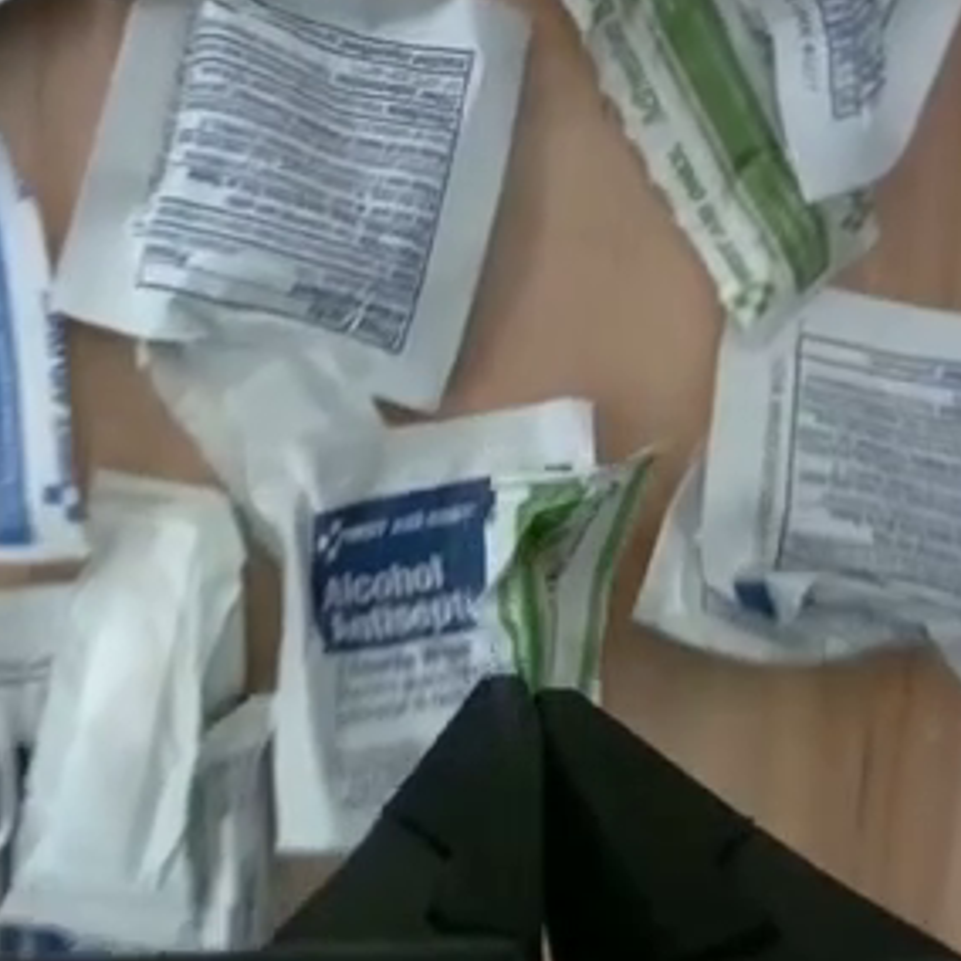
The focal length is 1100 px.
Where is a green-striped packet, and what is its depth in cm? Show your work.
Pixel: (675, 38)
Edges: (634, 141), (770, 65)
Size in the image = sqrt((770 - 634)**2 + (141 - 65)**2) = 156 px
Real size ~ 1.7 cm
Depth = focal length * real size / size in the image = 1100 * 1.7 / 156 = 12.0 cm
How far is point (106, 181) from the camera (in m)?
0.127
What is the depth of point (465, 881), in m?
0.067
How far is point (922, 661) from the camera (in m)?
0.145
